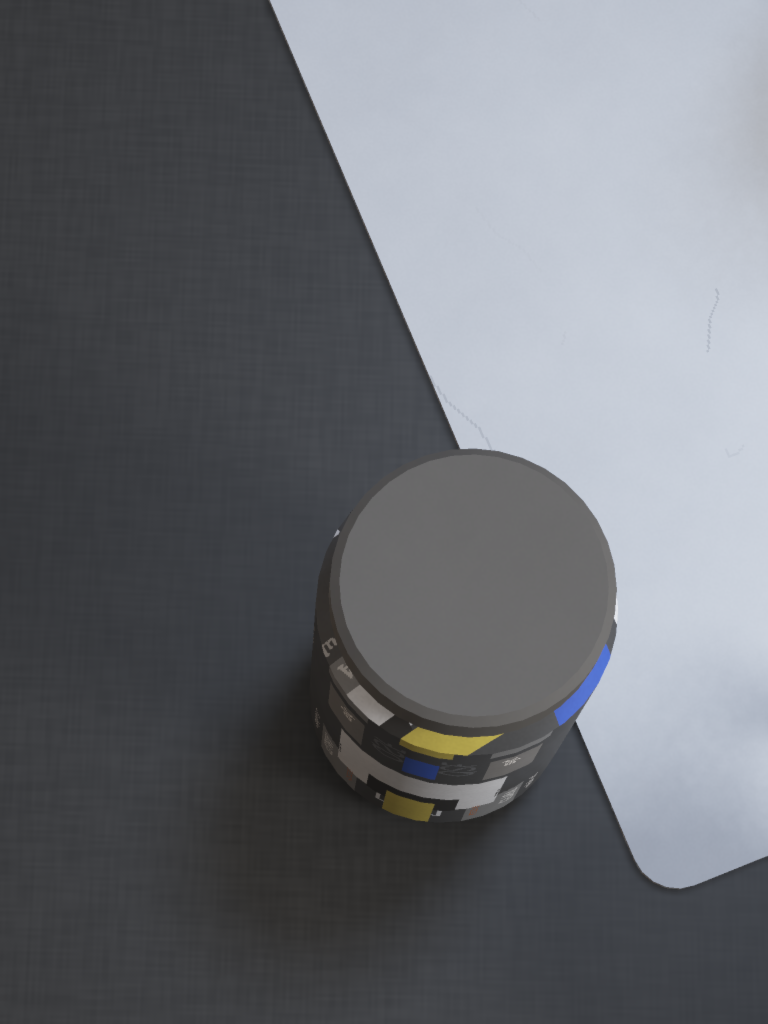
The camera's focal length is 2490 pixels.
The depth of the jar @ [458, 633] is 52.6 centimeters.
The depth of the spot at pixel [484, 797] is 60.1 centimeters.
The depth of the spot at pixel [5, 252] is 67.7 centimeters.
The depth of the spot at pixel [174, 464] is 66.3 centimeters.
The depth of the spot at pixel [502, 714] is 52.2 centimeters.
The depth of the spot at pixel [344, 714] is 56.2 centimeters.
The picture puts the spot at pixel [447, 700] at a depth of 52.2 centimeters.
